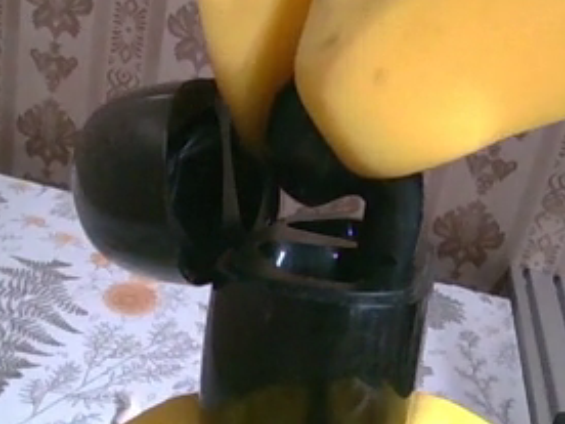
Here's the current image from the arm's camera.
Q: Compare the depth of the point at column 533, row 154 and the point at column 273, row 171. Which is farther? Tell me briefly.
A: The point at column 533, row 154, by depth.
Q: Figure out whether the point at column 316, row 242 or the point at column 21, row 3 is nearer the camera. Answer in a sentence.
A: That would be the point at column 316, row 242.
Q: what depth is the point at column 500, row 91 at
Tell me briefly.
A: Maybe 7.4 centimeters.
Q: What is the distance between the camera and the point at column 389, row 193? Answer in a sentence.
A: It's 7.9 centimeters away.
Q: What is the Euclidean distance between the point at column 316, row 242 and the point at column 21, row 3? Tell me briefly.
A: Around 73.4 centimeters.
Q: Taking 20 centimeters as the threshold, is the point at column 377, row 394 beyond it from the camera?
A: no
